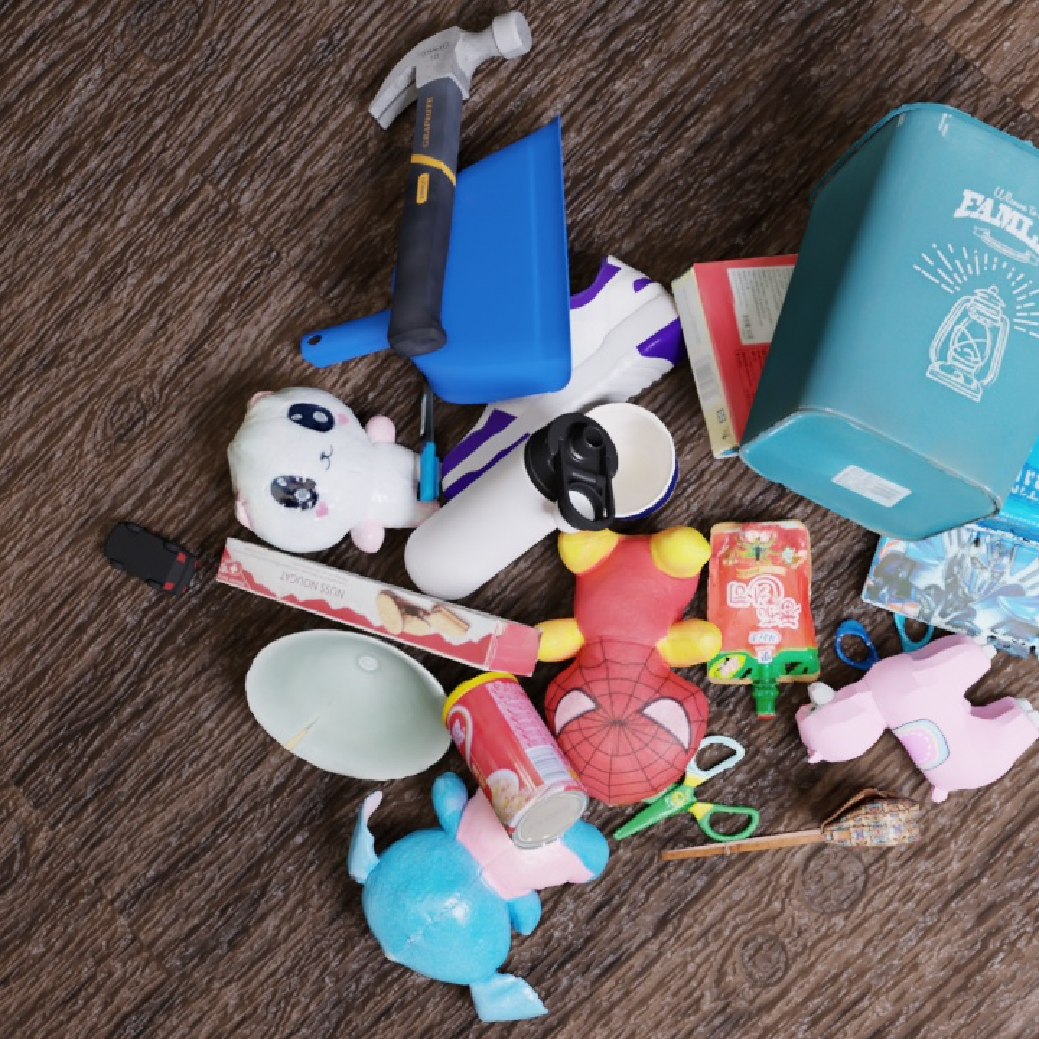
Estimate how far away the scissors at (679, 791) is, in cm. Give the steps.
Edges: (616, 829), (756, 829)
Real size across the line of sight: about 11.1 cm
Size in the image = 756 - 616 = 140 px
Focal length: about 1320 px
Distance from the camera = focal length * real size / size in the image = 1320 * 11.1 / 140 = 104.7 cm
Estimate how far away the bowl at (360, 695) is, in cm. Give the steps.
Edges: (246, 673), (450, 740)
Real size across the line of sight: about 17.5 cm
Size in the image = sqrt((450 - 246)^2 + (740 - 673)^2) = 215 px
Distance from the camera = focal length * real size / size in the image = 1320 * 17.5 / 215 = 107.4 cm
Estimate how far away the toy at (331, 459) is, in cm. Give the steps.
Edges: (234, 505), (435, 505)
Real size across the line of sight: about 16.6 cm
Size in the image = 435 - 234 = 201 px
Distance from the camera = focal length * real size / size in the image = 1320 * 16.6 / 201 = 109.0 cm
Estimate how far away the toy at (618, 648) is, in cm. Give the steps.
Edges: (609, 530), (624, 806)
Real size across the line of sight: about 21.4 cm
Size in the image = sqrt((624 - 609)^2 + (806 - 530)^2) = 276 px
Distance from the camera = focal length * real size / size in the image = 1320 * 21.4 / 276 = 102.3 cm
